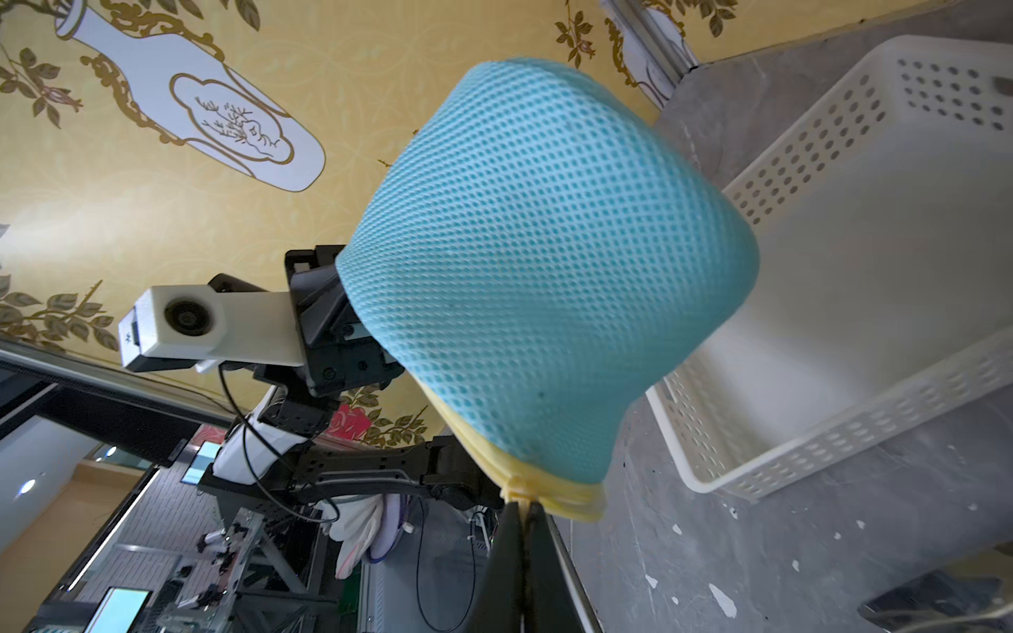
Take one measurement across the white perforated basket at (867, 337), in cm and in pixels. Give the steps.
Real span ≈ 32.4 cm
Edge pixels: (830, 90), (830, 463)
Span in the image = 463 - 90 = 373 px
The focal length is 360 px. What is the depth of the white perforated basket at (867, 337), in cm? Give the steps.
Depth = focal length * real span / span in the image = 360 * 32.4 / 373 = 31.3 cm
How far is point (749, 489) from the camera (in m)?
0.30
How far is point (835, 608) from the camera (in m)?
0.26
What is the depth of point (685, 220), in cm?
9.6
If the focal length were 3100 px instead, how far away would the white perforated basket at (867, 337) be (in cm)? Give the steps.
Depth = focal length * real span / span in the image = 3100 * 32.4 / 373 = 269.3 cm
